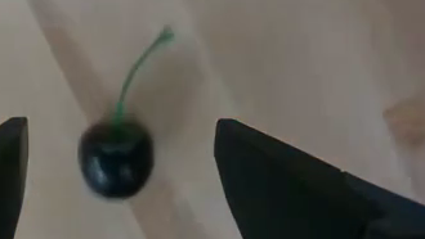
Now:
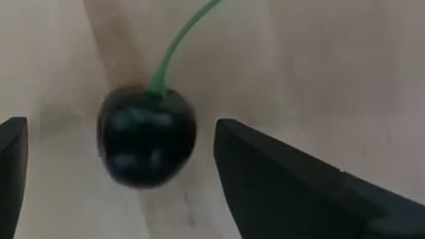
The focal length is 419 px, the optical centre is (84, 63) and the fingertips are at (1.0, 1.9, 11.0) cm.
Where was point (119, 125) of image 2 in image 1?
[94, 153]
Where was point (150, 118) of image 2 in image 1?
[115, 146]
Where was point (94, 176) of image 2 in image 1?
[86, 195]
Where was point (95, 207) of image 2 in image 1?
[89, 218]
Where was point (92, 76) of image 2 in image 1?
[72, 116]
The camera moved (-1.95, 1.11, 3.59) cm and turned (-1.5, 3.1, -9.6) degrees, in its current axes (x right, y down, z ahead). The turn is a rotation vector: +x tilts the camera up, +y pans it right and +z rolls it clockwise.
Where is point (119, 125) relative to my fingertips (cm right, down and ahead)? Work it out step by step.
Same point in image 1: (94, 153)
Lens distortion: small
Without the rotation = (94, 153) rotated by (1.5, -3.1, 9.6) degrees = (57, 140)
Shift in x = 57 - 119 = -62 px
Pixels from centre = 57 - 84 = -27 px
Depth = (focal length × move right - pixels from centre × move ahead) / shift = (419 × (-1.95) - (-27) × 3.59) / (-62) = (-817.05 - (-96.93)) / (-62) = -720.12 / (-62) = 11.6 cm
Right of the camera = (x - centre x) × depth / focal length = (119 - 84) × 11.6 / 419 = 1.0 cm
Down from the camera = (y - centre y) × depth / focal length = (125 - 63) × 11.6 / 419 = 1.7 cm
Offset = (right, down, depth) - fingertips = (1.0, 1.7, 11.6) - (1.0, 1.9, 11.0) = (0.0, -0.2, 0.6) cm
If I closed now, would that point be between the fingertips? maybe
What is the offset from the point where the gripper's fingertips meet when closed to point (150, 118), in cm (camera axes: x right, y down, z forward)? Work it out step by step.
Same point in image 1: (115, 146)
Lens distortion: small
Without the rotation = (115, 146) rotated by (1.5, -3.1, 9.6) degrees = (79, 137)
Shift in x = 79 - 150 = -71 px
Pixels from centre = 79 - 84 = -5 px
Depth = (focal length × move right - pixels from centre × move ahead) / shift = (419 × (-1.95) - (-5) × 3.59) / (-71) = (-817.05 - (-17.95)) / (-71) = -799.1 / (-71) = 11.3 cm
Right of the camera = (x - centre x) × depth / focal length = (150 - 84) × 11.3 / 419 = 1.8 cm
Down from the camera = (y - centre y) × depth / focal length = (118 - 63) × 11.3 / 419 = 1.5 cm
Offset = (right, down, depth) - fingertips = (1.8, 1.5, 11.3) - (1.0, 1.9, 11.0) = (0.8, -0.4, 0.3) cm
If I closed now, would that point be between the fingertips? yes
